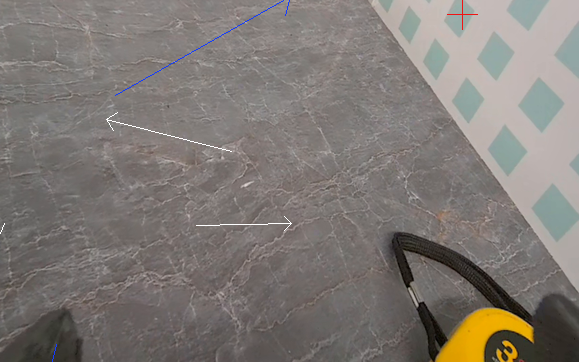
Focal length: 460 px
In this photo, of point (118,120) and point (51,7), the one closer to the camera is point (118,120).
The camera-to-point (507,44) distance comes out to 373 millimetres.
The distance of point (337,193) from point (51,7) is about 237 millimetres.
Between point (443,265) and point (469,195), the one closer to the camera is point (443,265).
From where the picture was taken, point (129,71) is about 299 millimetres away.
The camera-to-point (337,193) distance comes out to 287 millimetres.
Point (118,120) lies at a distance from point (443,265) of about 206 millimetres.
